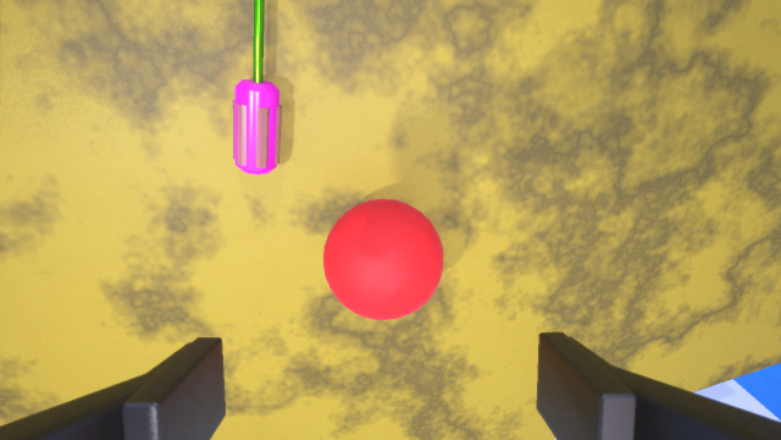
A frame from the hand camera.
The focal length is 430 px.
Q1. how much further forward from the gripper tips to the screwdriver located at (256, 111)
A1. Roughly 0.103 meters.

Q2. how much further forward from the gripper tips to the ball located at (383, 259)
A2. Roughly 0.092 meters.

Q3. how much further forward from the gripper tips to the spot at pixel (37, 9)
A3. Roughly 0.097 meters.

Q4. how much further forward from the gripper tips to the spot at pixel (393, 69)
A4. Roughly 0.127 meters.

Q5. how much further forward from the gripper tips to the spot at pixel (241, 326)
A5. Roughly 0.165 meters.

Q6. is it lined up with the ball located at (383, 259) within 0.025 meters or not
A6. Yes.

